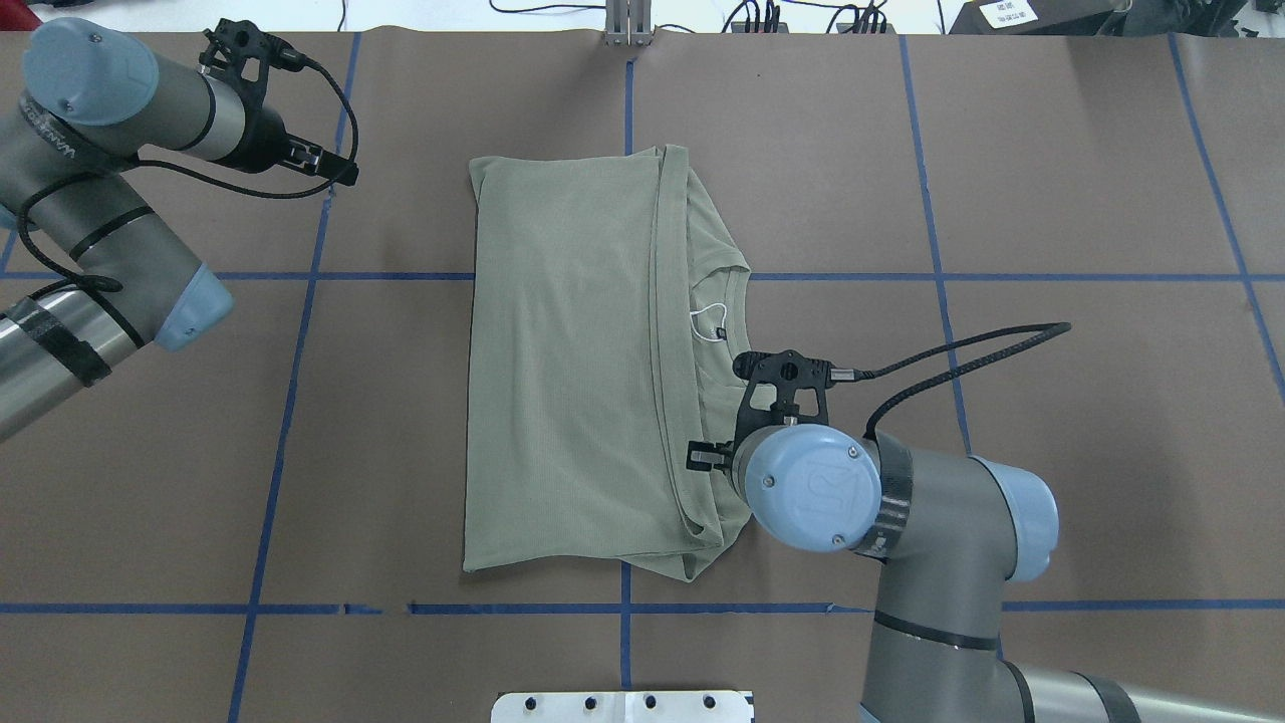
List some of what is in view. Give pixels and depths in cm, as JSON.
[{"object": "aluminium clamp post", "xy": [627, 21], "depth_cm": 99.0}]
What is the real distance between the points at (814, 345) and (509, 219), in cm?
41.9
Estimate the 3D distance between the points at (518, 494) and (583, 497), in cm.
7.1
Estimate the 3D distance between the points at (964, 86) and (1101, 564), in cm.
66.8
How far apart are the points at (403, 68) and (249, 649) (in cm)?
77.5
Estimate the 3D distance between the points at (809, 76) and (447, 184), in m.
0.539
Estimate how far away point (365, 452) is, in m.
0.817
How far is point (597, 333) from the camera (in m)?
0.860
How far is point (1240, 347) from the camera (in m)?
0.872
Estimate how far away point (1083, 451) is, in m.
0.825
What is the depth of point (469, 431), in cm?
82.2
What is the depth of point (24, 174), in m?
0.552
